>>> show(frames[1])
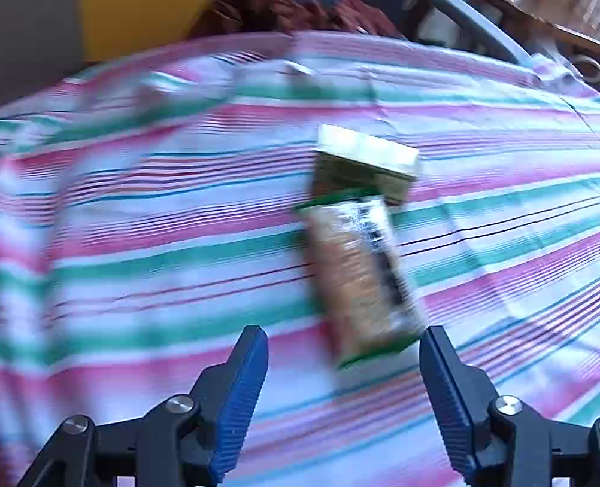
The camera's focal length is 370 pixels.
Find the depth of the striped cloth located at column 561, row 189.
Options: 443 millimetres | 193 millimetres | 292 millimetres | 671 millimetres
292 millimetres
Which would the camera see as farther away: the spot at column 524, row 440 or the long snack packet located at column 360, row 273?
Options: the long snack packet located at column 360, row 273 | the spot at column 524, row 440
the long snack packet located at column 360, row 273
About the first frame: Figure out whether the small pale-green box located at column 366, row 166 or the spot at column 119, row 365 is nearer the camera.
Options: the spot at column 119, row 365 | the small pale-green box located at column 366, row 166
the spot at column 119, row 365
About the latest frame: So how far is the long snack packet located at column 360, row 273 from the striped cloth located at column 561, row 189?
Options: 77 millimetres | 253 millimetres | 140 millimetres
253 millimetres
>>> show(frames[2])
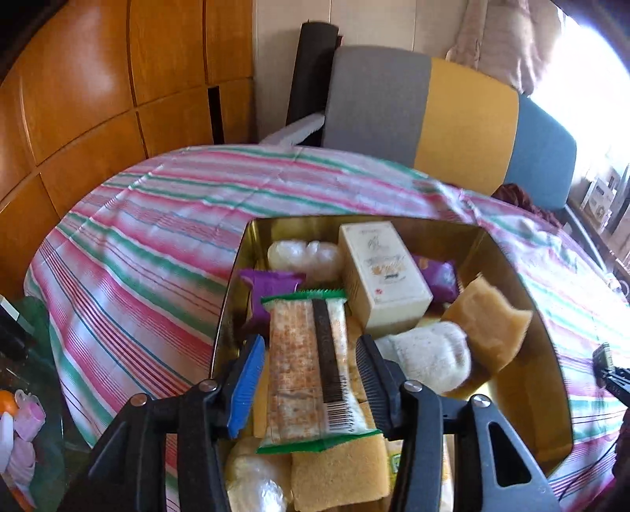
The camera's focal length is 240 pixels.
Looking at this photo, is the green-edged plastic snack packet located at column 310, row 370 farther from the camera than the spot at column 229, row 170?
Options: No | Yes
No
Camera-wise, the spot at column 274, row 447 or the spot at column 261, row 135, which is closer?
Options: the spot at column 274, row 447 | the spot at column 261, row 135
the spot at column 274, row 447
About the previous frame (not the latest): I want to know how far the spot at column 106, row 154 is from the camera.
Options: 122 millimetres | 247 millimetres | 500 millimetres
247 millimetres
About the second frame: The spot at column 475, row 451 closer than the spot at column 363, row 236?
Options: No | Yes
Yes
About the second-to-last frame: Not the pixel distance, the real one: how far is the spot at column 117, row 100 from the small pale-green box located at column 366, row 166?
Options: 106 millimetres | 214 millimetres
214 millimetres
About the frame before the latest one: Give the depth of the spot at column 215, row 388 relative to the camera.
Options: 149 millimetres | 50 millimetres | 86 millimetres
86 millimetres
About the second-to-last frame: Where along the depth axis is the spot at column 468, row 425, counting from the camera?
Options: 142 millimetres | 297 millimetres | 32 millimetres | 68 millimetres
68 millimetres
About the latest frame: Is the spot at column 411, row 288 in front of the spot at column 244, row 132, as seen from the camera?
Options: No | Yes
Yes
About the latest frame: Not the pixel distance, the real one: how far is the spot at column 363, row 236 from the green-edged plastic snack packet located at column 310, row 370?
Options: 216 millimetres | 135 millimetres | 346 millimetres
135 millimetres
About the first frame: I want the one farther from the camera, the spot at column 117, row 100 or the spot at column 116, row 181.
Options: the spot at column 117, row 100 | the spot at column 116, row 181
the spot at column 117, row 100
